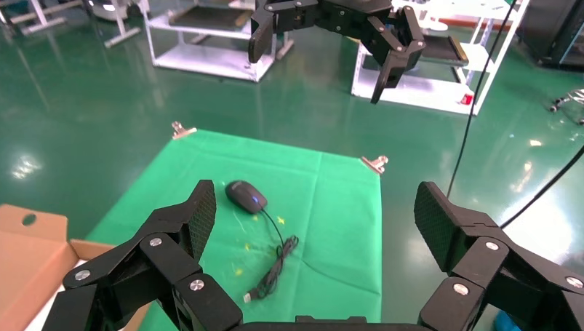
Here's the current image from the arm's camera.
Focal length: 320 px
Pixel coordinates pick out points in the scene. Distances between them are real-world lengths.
Distance (the spot at column 197, row 86, the spot at column 343, row 103) ... 1.11 metres
the spot at column 81, row 98 camera distance ... 2.20 metres
the spot at column 377, row 167 distance to camera ... 0.82 metres
measured depth of the spot at column 343, row 103 ... 2.35 metres
depth at the spot at column 552, row 299 ... 0.09 metres
distance camera to the spot at column 187, row 95 ... 2.32 metres
